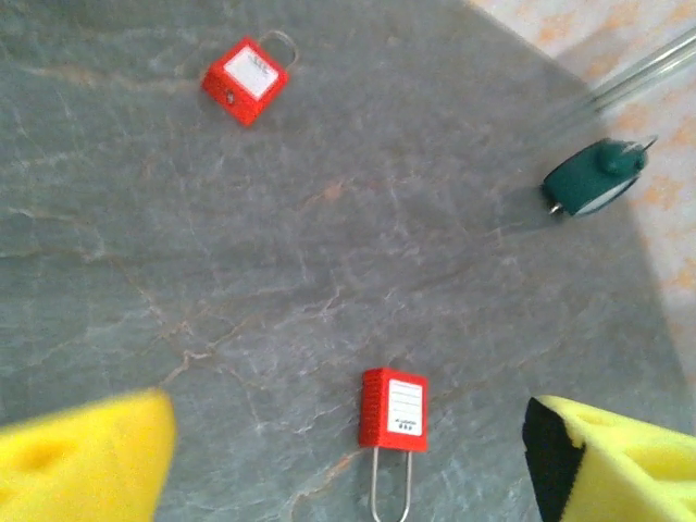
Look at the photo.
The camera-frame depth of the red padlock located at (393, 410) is 10 in.
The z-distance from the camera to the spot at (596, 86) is 29 in.
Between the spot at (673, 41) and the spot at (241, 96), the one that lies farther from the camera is the spot at (673, 41).
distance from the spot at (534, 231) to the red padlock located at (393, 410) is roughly 12 in
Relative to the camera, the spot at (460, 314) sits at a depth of 14 in.
